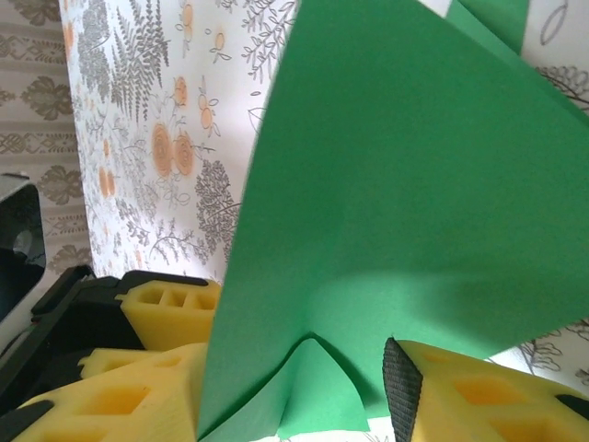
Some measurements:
[request] Please verify whether the lens is less than 8 centimeters from point (229, 79). Format: JSON
[reply] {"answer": false}
[request] Point (232, 219) is it farther from camera than point (172, 319)? Format: JSON
[reply] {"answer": true}
[request] From the camera's point of view, which is nearer: point (123, 127) or point (173, 418)? Format: JSON
[reply] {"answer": "point (173, 418)"}
[request] Which is further off, point (433, 380) or point (455, 311)? Format: JSON
[reply] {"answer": "point (455, 311)"}
